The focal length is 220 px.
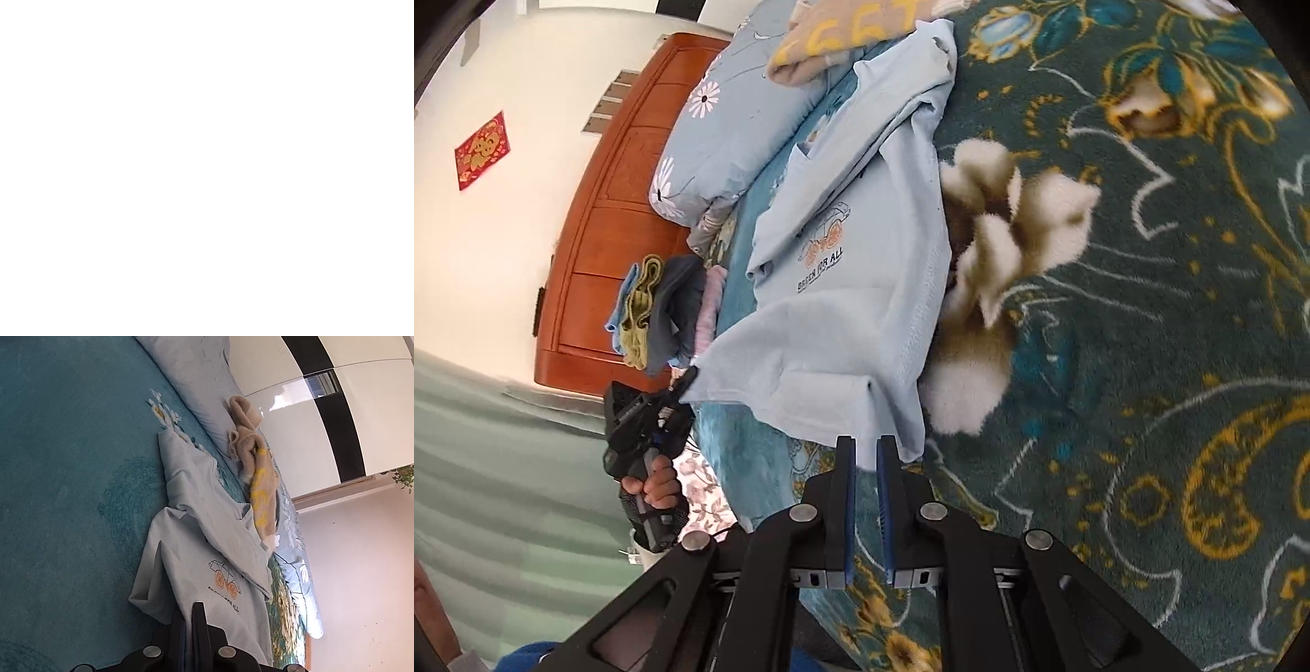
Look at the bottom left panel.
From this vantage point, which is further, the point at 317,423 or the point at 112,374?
the point at 317,423

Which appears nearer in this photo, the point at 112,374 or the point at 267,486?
the point at 112,374

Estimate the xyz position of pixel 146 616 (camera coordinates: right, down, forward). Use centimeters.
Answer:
(-5.1, 9.5, 16.6)

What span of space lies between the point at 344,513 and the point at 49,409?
356.3 centimetres

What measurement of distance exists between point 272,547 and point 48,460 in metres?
0.576

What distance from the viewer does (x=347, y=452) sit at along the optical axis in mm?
1788

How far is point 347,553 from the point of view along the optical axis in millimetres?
2401

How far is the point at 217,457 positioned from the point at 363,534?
2.898 meters

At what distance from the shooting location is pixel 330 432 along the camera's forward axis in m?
1.828

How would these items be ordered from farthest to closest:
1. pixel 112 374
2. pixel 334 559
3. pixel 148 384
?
pixel 334 559 → pixel 148 384 → pixel 112 374

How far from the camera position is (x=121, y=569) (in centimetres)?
16.5

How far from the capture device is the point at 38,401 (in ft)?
0.468

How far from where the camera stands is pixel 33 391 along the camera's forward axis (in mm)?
140

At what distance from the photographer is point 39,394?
0.478ft

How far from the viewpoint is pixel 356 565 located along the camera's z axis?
7.187 ft

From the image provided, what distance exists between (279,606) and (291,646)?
200mm

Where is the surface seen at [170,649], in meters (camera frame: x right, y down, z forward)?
(-0.014, 0.057, 0.073)

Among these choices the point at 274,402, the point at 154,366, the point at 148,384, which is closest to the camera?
the point at 148,384

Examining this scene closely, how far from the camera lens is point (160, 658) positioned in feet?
0.214

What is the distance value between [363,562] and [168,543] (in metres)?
2.808

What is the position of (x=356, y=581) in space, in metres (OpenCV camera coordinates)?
(1.758, 0.782, 2.026)

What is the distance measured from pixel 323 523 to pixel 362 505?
730mm

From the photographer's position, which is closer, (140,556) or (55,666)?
(55,666)
